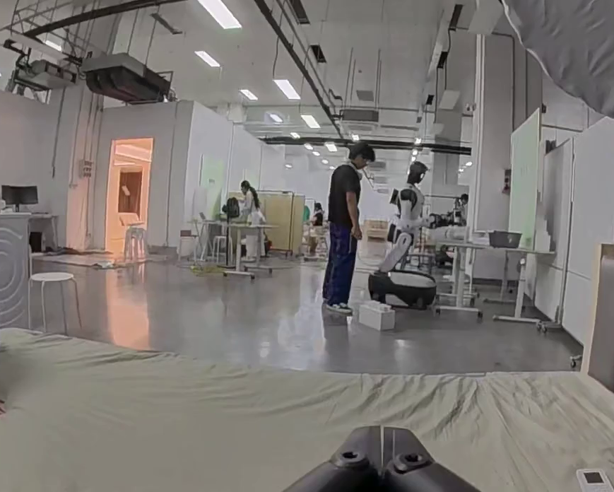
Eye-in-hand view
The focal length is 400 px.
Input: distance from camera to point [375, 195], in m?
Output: 7.04m
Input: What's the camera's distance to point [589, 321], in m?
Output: 0.92m
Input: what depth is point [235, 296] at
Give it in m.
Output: 4.50m
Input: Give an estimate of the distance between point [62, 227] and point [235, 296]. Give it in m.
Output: 4.63m
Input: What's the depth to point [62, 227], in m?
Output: 6.85m
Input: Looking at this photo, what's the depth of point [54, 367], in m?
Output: 0.94m
